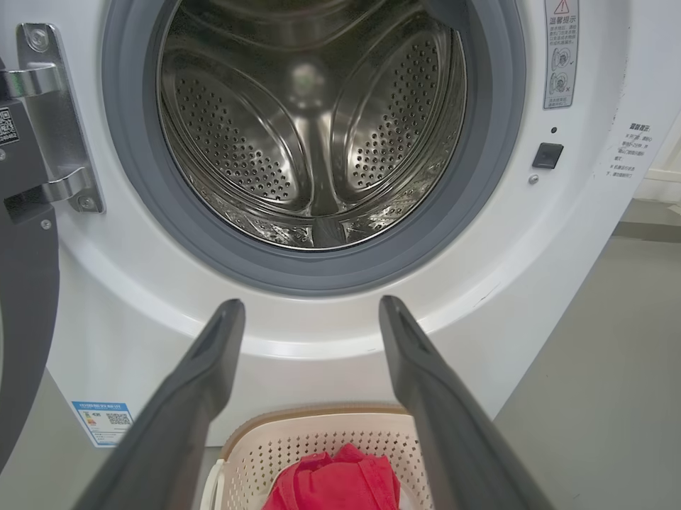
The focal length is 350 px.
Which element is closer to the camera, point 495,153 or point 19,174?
point 19,174

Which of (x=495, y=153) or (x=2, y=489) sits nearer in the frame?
(x=495, y=153)

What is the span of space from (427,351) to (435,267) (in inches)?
11.91

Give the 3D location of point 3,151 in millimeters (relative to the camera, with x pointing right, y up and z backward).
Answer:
(-208, 64, -193)

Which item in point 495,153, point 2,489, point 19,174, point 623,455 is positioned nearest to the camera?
point 19,174

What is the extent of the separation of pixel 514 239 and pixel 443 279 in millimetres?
80

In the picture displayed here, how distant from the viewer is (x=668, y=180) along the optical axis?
54.89 inches

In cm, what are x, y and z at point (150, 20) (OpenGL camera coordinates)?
(-12.8, 16.0, -21.8)

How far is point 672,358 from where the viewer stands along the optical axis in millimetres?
782

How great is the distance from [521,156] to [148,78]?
1.023 feet

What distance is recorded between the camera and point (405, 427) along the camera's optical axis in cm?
45.1

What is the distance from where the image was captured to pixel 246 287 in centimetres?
35.6

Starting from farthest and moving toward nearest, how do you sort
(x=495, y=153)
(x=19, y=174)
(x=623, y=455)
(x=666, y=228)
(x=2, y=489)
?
(x=666, y=228) > (x=623, y=455) > (x=2, y=489) > (x=495, y=153) > (x=19, y=174)

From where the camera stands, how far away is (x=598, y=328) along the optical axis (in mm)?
842

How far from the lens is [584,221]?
1.083 feet

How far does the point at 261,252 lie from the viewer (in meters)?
0.368

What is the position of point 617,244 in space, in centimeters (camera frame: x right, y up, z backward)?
(95.8, 3.5, -121.0)

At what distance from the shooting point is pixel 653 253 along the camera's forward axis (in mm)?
1189

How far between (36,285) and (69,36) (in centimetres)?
17.7

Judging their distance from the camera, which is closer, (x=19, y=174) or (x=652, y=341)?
(x=19, y=174)

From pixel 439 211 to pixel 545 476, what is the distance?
18.73 inches

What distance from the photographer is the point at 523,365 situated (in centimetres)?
44.6

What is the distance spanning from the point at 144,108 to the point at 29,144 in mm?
80
